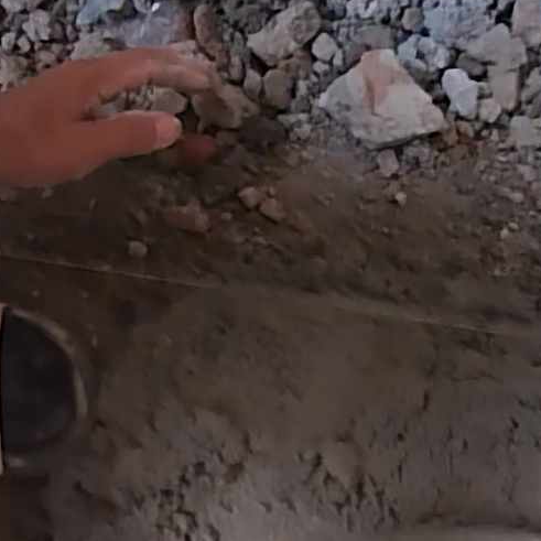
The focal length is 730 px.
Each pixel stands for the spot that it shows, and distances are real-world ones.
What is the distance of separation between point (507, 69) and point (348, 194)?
0.446ft

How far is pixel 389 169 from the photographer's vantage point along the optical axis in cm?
48.8

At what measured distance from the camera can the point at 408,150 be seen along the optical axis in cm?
48.4

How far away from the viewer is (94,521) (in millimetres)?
453

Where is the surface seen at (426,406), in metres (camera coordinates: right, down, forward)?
(0.097, 0.084, 0.454)

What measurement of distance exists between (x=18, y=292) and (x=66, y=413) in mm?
94

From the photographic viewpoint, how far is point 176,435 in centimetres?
43.8

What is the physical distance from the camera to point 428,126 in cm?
46.3

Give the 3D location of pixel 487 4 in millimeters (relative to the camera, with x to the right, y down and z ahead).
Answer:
(148, -181, 495)

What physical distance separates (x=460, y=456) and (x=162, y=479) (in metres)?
0.181

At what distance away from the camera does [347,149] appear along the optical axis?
49.6 cm

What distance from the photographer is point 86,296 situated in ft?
1.619

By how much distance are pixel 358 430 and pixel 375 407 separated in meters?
0.018

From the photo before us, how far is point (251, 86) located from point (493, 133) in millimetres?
169

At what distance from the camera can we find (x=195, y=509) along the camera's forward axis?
443 millimetres

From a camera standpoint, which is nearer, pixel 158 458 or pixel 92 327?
pixel 158 458

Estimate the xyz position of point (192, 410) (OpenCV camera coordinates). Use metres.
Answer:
(-0.048, 0.086, 0.445)

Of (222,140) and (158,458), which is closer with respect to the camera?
(158,458)

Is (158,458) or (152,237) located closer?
(158,458)

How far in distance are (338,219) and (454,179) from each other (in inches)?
3.30

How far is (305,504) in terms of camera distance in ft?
1.450
